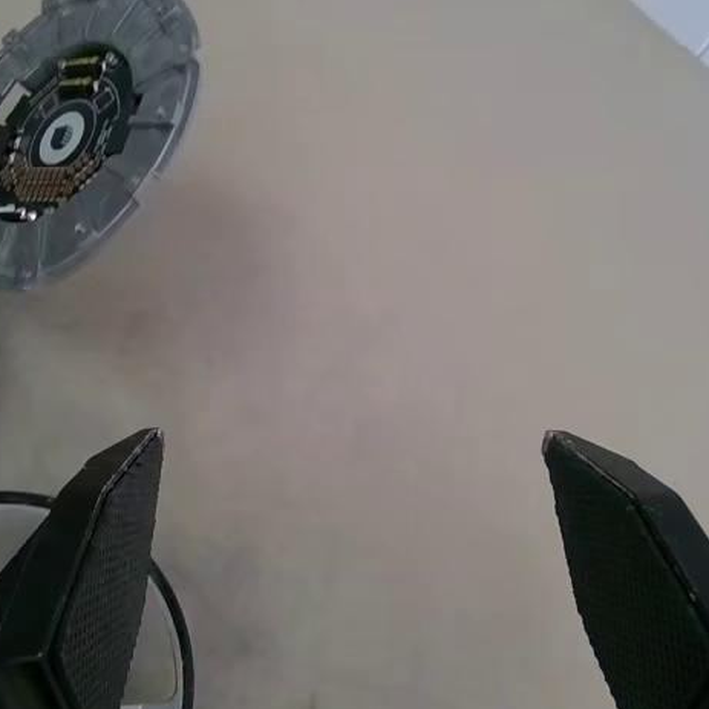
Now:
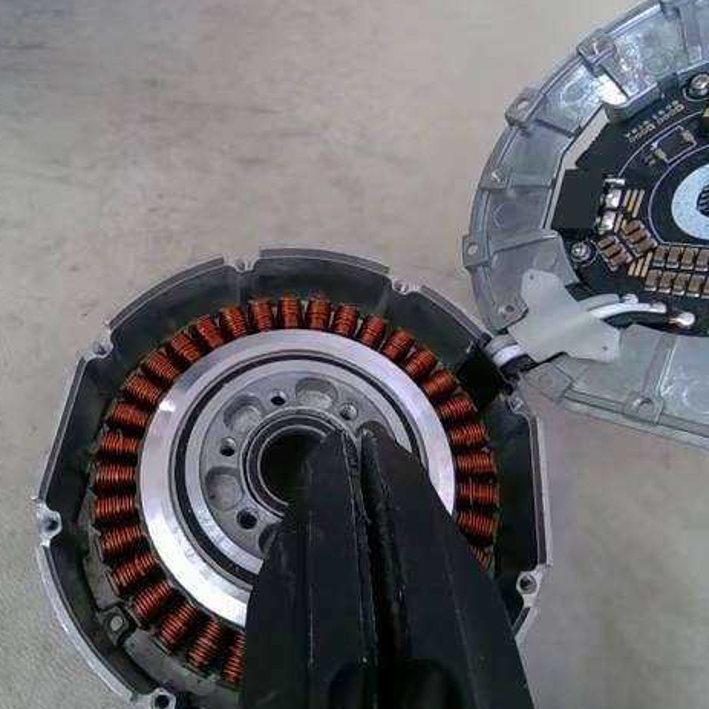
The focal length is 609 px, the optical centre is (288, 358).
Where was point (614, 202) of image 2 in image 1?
[17, 145]
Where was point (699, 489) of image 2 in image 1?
[141, 371]
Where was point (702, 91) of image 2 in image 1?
[63, 70]
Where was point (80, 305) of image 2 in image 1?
out of view
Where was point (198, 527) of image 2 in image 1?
out of view
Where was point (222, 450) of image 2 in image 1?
out of view
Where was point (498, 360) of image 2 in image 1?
out of view
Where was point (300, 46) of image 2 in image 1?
out of view
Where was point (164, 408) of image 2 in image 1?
out of view
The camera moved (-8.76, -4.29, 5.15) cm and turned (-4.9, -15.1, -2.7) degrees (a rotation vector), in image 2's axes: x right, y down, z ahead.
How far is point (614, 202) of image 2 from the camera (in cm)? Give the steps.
In image 1: (17, 145)
Lens distortion: small
Corrected for the turn = (17, 145) rotated by (4.9, 15.1, 2.7) degrees = (198, 95)
Shift in x = 198 − 614 = -416 px
Pixels from centre = 198 − 288 = -90 px
Depth = (focal length × move right − pixels from centre × move ahead) / shift = (609 × (-8.76) − (-90) × 5.15) / (-416) = (-5334.84 − (-463.5)) / (-416) = -4871.34 / (-416) = 11.7 cm
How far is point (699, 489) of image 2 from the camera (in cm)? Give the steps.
In image 1: (141, 371)
Lens distortion: small
Corrected for the turn = (141, 371) rotated by (4.9, 15.1, 2.7) degrees = (305, 316)
Shift in x = 305 − 699 = -394 px
Pixels from centre = 305 − 288 = 17 px
Depth = (focal length × move right − pixels from centre × move ahead) / shift = (609 × (-8.76) − 17 × 5.15) / (-394) = (-5334.84 − 87.55) / (-394) = -5422.39 / (-394) = 13.8 cm
